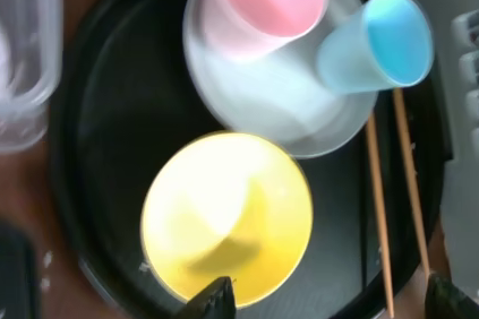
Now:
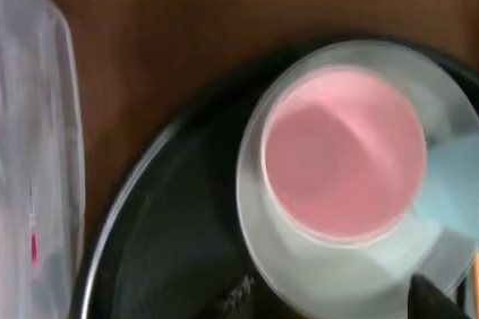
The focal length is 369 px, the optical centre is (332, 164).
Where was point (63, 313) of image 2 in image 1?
[40, 109]
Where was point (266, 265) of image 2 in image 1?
[209, 98]
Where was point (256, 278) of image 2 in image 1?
[199, 117]
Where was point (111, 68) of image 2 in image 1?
out of view
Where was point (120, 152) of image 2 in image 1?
out of view
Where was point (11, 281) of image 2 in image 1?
out of view
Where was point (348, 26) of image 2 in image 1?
out of view
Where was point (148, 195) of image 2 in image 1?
[110, 34]
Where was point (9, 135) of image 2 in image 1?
out of view
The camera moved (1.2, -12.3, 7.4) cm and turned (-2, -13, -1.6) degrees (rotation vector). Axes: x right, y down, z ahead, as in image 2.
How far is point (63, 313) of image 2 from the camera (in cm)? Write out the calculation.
Match in image 1: (40, 109)
Lens distortion: small
With the camera's turn undone = (40, 109) rotated by (2, 13, 1.6) degrees = (157, 98)
Disparity in y = 98 - 313 = -215 px
Pixels from centre = 98 - 164 = -66 px
Depth = (focal length × move down - pixels from centre × move ahead) / disparity = (369 × (-12.3) - (-66) × 7.4) / (-215) = (-4538.7 - (-488.4)) / (-215) = -4050.3 / (-215) = 18.8 cm
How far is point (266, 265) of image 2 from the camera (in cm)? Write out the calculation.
Match in image 1: (209, 98)
Lens distortion: small
With the camera's turn undone = (209, 98) rotated by (2, 13, 1.6) degrees = (298, 86)
Disparity in y = 86 - 265 = -179 px
Pixels from centre = 86 - 164 = -78 px
Depth = (focal length × move down - pixels from centre × move ahead) / disparity = (369 × (-12.3) - (-78) × 7.4) / (-179) = (-4538.7 - (-577.2)) / (-179) = -3961.5 / (-179) = 22.1 cm
